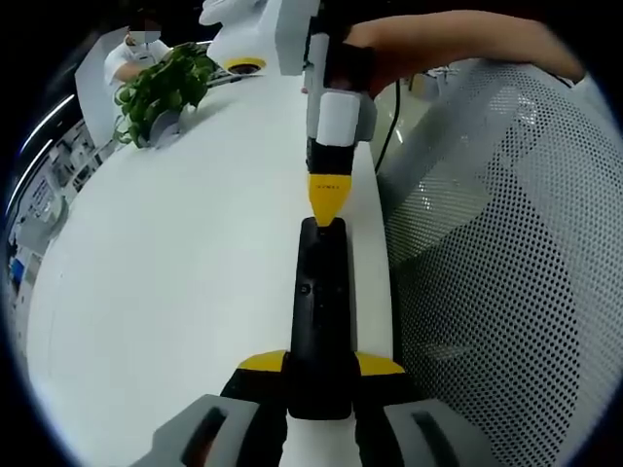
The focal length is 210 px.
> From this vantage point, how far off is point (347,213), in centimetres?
about 19.3 centimetres
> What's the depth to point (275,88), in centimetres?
about 59.8 centimetres
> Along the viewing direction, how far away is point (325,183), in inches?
about 4.8 inches
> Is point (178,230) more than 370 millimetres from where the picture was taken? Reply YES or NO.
NO
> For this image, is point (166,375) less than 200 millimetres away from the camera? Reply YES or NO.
YES
